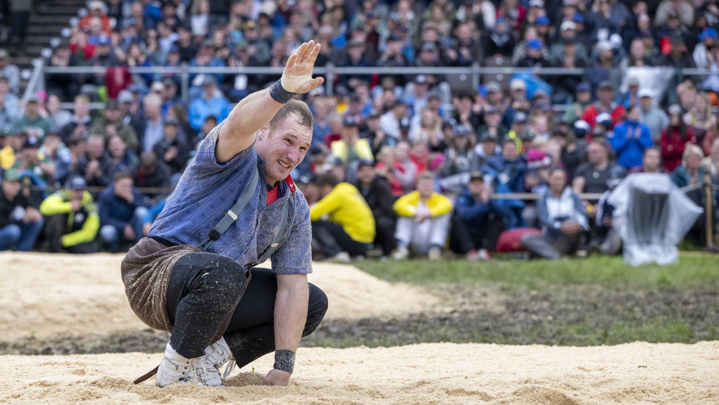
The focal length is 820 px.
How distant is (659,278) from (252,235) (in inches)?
272

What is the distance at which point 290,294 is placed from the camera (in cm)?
459

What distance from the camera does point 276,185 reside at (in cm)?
459

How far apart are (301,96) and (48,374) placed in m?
9.92

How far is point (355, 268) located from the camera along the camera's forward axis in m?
10.6

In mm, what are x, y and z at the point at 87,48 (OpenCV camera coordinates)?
(-5363, -3026, 16172)

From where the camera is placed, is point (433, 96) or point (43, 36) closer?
point (433, 96)

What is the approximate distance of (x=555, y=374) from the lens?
4895mm

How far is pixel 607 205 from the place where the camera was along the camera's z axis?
12.0m

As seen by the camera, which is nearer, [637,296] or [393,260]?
[637,296]

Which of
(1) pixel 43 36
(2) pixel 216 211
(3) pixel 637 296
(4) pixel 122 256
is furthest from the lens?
(1) pixel 43 36

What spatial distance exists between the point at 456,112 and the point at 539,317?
696cm

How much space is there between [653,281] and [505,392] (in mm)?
6047

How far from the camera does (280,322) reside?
4574 mm

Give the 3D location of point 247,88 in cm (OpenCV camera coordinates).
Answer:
(-210, -212, 1527)

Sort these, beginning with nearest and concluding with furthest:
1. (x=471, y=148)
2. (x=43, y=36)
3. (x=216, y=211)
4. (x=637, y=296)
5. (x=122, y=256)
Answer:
1. (x=216, y=211)
2. (x=637, y=296)
3. (x=122, y=256)
4. (x=471, y=148)
5. (x=43, y=36)

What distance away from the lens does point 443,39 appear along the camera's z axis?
15.7 metres

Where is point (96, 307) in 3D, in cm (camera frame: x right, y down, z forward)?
(-261, 104, 813)

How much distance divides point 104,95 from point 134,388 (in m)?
12.3

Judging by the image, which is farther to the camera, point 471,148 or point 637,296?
point 471,148

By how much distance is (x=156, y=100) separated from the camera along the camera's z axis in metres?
14.1

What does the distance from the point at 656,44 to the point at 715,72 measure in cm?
169

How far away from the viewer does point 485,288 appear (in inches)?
385
